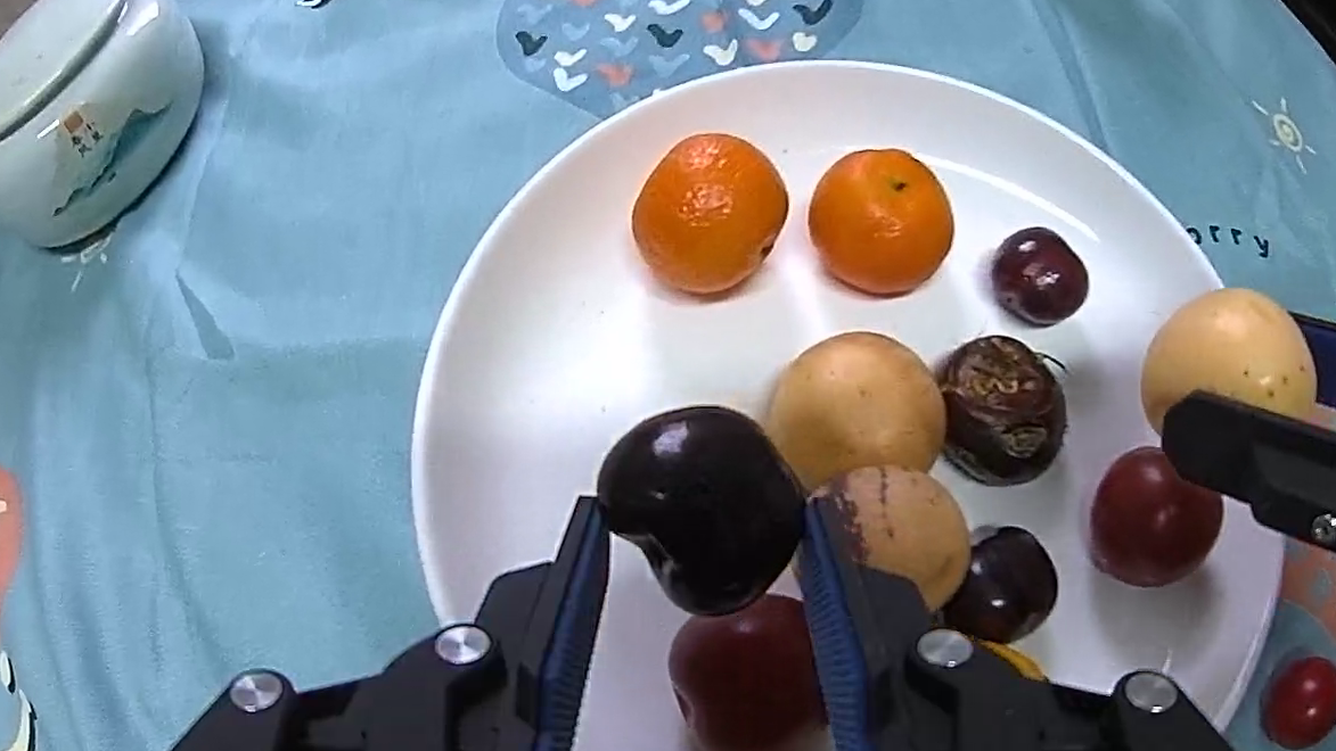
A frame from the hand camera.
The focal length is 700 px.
Input: Against the white plate at (558, 346), is the orange-yellow fruit at (710, 212) down or up in the picture? Format: JSON
Output: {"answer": "up"}
Input: Is the orange-yellow fruit at (710, 212) too wide for a parallel gripper with a 0.072 metres stroke? Format: JSON
Output: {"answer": false}
